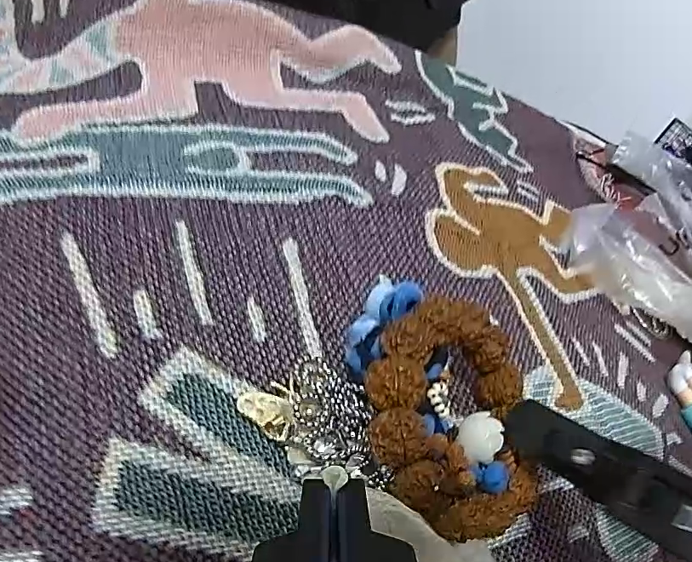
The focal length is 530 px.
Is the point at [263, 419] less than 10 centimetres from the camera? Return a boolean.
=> False
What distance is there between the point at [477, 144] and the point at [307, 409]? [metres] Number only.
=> 0.29
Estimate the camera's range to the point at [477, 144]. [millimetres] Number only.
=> 395
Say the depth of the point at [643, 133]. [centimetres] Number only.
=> 82
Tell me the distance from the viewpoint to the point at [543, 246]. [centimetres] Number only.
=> 33
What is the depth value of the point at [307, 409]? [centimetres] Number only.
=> 17
